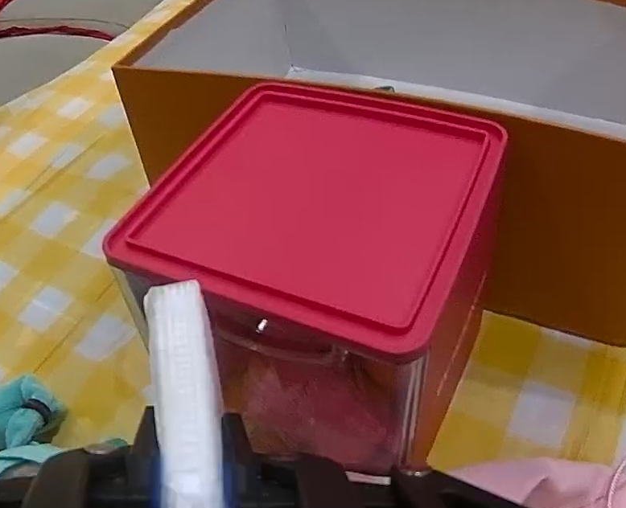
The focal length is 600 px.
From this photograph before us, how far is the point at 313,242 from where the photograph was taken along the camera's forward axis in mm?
189

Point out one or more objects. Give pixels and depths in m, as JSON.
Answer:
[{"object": "tissue pack", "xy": [183, 386], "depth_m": 0.117}]

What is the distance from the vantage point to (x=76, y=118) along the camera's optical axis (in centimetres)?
48.3

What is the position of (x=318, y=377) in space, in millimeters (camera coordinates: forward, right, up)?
(188, 2, -39)

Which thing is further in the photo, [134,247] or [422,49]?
[422,49]

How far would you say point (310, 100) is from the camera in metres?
0.245

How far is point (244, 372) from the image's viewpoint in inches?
8.16

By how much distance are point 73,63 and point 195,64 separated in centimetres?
32.6

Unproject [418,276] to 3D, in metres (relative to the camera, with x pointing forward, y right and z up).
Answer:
(0.174, 0.031, -0.006)

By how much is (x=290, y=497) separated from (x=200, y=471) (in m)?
0.019

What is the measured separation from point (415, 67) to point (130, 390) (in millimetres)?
318

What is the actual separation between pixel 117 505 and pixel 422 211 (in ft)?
0.446

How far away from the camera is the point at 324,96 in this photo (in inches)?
9.71

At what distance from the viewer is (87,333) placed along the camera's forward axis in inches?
12.25

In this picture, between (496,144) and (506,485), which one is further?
(496,144)

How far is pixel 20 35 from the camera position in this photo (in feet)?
2.203

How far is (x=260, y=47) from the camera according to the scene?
0.435m

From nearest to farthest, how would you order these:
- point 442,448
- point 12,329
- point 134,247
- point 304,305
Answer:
point 304,305, point 134,247, point 442,448, point 12,329
